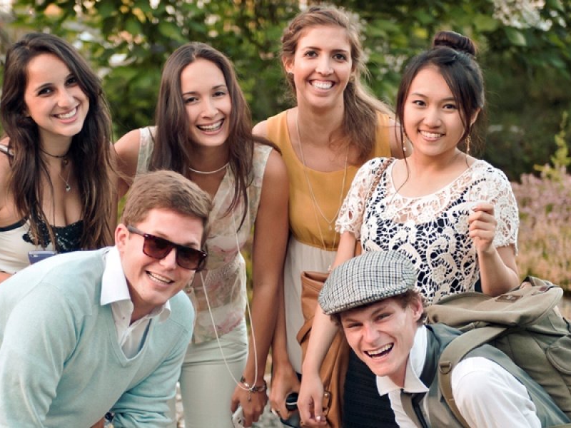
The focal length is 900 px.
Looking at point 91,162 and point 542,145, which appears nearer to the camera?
point 91,162

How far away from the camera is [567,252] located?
7.80 metres

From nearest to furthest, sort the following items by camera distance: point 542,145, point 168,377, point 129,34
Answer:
point 168,377 → point 129,34 → point 542,145

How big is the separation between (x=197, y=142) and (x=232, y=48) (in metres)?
3.54

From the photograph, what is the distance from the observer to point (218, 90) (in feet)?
11.6

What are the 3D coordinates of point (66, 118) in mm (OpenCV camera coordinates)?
(-812, -357, 3311)

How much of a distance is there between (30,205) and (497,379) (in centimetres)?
169

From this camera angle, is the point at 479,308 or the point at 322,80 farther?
the point at 322,80

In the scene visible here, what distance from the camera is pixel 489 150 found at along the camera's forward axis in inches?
422

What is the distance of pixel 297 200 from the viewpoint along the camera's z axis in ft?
12.2

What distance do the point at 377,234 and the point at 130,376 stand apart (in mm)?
1002

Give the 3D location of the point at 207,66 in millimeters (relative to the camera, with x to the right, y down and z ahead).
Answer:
(-306, -577, 3523)

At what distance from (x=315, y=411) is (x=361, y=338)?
0.58 m

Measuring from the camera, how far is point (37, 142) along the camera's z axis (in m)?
3.35

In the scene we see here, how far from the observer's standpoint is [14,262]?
10.6 ft

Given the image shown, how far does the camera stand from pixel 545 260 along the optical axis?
782 cm

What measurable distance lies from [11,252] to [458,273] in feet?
5.20

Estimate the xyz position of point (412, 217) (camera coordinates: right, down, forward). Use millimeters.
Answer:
(442, 14, 3172)

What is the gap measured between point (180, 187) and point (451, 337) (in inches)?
37.7

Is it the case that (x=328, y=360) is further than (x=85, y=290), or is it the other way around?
(x=328, y=360)

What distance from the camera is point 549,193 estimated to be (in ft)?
29.3

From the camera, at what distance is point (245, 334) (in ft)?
12.6

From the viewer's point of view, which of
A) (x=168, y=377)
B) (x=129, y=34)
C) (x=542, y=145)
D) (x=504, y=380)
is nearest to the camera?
(x=504, y=380)
